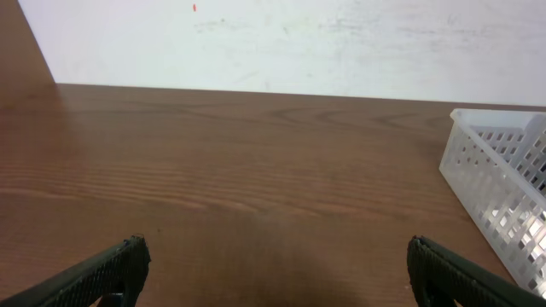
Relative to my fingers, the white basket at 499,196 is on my right.
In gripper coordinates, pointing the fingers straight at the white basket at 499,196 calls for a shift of 22.5 cm right and 8.7 cm down.
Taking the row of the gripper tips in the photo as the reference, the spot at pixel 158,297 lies below it.
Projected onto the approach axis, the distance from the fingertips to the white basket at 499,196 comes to 15.7 cm.
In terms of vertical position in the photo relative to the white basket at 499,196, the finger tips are further down.
